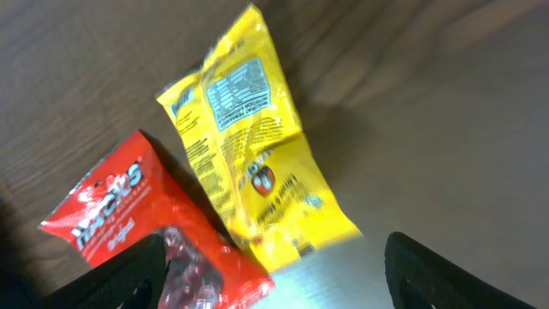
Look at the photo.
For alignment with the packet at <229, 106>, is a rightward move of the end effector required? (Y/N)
N
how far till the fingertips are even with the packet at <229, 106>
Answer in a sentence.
The forward offset of the packet at <229, 106> from the gripper's fingertips along the gripper's pointing direction is 4.0 inches.
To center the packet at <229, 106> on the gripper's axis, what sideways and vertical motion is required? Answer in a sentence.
The in-plane displacement from the gripper axis to the packet at <229, 106> amounts to 1.1 inches to the left and 1.0 inches up.
